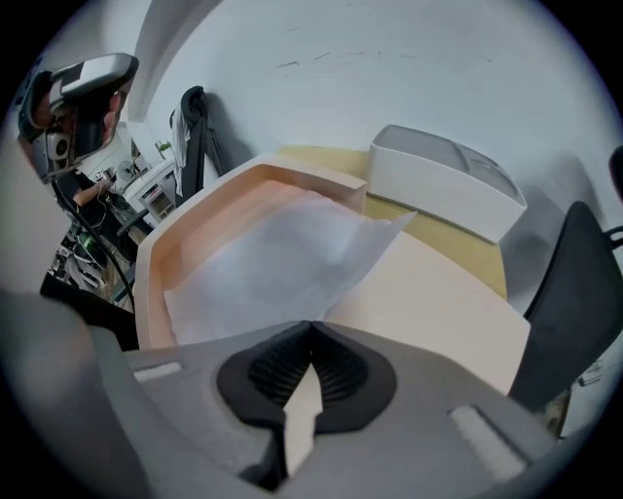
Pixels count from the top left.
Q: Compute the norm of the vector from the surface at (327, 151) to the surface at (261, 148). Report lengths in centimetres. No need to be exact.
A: About 33 cm.
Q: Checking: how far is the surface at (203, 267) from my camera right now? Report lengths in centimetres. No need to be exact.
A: About 20 cm.
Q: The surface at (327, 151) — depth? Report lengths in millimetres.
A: About 385 mm.
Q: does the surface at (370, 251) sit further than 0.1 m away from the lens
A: Yes.
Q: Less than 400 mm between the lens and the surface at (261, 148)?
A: No.
